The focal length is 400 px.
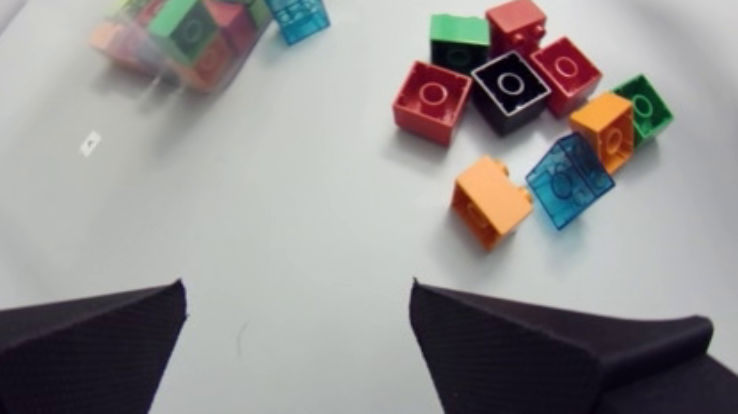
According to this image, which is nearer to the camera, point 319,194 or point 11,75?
point 319,194

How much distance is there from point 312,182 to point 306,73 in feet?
0.238

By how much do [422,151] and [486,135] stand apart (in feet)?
0.118

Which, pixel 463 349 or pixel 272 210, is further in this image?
pixel 272 210

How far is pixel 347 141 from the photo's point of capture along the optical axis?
0.214m

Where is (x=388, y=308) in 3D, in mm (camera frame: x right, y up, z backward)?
(10, -47, -184)

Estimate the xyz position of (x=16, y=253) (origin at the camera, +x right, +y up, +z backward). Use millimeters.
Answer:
(-265, -40, -220)

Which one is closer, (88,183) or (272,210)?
(272,210)

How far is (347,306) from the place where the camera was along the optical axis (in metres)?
0.186

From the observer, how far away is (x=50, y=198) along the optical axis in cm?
23.2

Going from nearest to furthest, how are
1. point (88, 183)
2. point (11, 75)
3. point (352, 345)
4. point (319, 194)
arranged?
point (352, 345) < point (319, 194) < point (88, 183) < point (11, 75)

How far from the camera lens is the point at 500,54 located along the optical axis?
0.209 meters

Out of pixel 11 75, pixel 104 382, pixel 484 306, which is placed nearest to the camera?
pixel 104 382

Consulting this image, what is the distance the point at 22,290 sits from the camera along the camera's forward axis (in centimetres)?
20.9

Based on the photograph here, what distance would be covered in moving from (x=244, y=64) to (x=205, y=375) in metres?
0.192

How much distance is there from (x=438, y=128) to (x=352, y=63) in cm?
7.6

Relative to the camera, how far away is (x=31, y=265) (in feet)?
0.705

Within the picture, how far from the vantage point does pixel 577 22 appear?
22.4cm

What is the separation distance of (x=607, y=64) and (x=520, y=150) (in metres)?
0.093

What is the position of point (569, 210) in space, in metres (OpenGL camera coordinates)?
(0.093, -0.002, -0.169)

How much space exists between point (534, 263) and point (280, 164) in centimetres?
14.2

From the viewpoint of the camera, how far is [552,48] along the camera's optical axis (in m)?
0.195

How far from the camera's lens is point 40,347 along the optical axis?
0.136 ft
